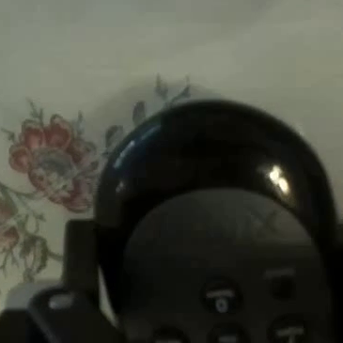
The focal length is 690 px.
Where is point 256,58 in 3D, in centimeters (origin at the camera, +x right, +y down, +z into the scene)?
(1.9, -2.5, 15.9)

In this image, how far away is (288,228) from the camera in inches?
5.71

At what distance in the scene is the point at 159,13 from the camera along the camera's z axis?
0.157m

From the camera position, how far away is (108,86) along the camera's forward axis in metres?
0.163

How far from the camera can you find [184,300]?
0.146 m

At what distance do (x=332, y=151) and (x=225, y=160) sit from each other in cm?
3.1

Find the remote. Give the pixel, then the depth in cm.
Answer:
[217,218], 14.4 cm

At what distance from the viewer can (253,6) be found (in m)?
0.156

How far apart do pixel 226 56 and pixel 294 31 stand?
0.015m

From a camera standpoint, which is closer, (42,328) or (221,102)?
(42,328)

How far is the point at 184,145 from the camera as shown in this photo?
14.6 centimetres

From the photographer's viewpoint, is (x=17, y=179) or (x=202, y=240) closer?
(x=202, y=240)

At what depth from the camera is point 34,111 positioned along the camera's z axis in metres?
0.166

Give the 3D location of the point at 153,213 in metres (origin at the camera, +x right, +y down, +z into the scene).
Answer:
(-0.004, 0.009, 0.145)

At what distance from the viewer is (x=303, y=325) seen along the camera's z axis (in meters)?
0.146

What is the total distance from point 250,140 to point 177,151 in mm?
15

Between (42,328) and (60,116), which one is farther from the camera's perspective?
(60,116)
